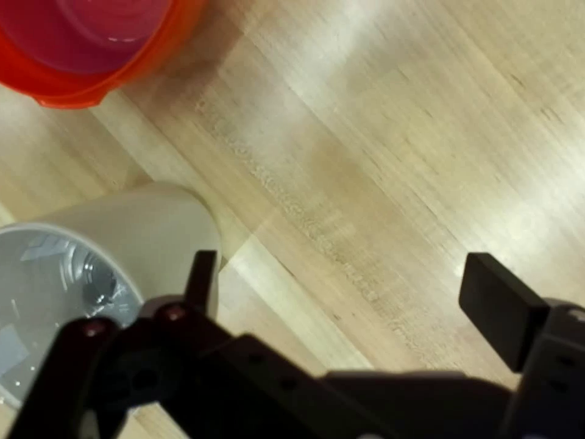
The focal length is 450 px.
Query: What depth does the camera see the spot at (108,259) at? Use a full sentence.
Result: The camera sees the spot at (108,259) at a depth of 0.171 metres.
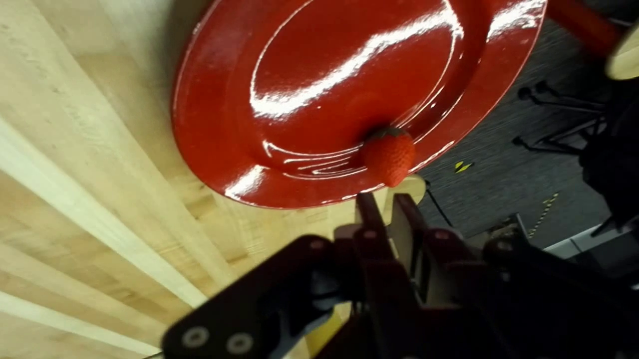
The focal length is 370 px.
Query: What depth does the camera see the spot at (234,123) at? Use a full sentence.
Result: The camera sees the spot at (234,123) at a depth of 0.240 metres.
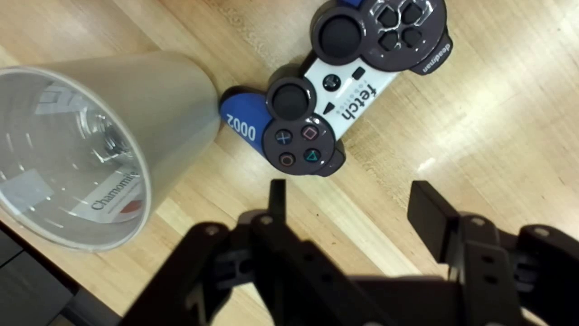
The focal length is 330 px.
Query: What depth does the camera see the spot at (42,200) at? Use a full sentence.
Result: The camera sees the spot at (42,200) at a depth of 0.190 metres.
